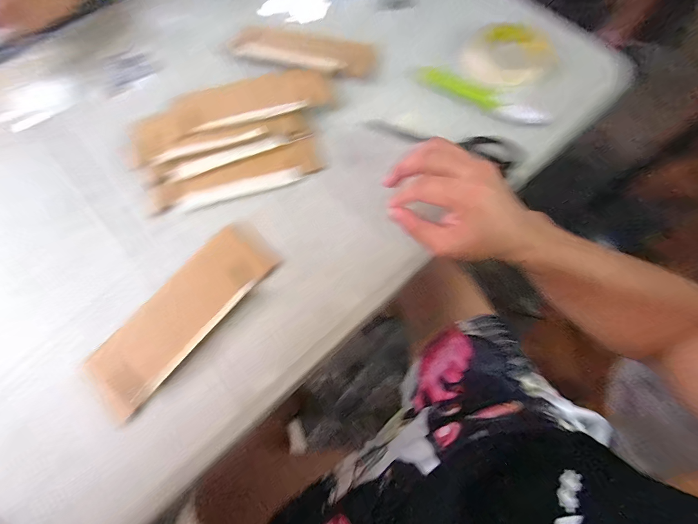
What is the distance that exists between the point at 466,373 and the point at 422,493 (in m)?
0.17

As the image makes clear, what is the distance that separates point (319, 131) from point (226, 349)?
0.883 feet

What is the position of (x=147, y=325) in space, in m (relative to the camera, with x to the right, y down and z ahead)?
(-0.201, 0.063, 0.294)

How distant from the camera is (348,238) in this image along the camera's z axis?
0.35 metres

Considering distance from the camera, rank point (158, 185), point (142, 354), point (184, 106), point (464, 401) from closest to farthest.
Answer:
point (142, 354) → point (158, 185) → point (184, 106) → point (464, 401)

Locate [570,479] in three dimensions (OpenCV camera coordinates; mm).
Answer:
(175, 172, 234)

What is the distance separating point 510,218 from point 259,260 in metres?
0.25

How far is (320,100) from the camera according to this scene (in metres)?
0.37

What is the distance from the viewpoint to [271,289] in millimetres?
331

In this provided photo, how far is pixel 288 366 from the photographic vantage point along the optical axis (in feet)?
1.02

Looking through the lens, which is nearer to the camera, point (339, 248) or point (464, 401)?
point (339, 248)

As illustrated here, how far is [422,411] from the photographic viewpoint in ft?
1.55

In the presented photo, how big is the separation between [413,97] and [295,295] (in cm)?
29.4

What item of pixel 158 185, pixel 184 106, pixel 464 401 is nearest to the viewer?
pixel 158 185

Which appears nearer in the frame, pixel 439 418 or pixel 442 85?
pixel 442 85

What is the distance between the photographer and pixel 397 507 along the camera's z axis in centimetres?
38.0

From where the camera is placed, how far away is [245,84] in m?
0.38

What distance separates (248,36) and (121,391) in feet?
1.54

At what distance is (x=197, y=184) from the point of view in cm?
34.6

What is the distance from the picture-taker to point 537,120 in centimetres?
35.0

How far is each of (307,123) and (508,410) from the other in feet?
1.51

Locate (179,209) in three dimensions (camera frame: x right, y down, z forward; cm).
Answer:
(-19.5, -6.0, 34.0)

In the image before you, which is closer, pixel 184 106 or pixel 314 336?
pixel 314 336
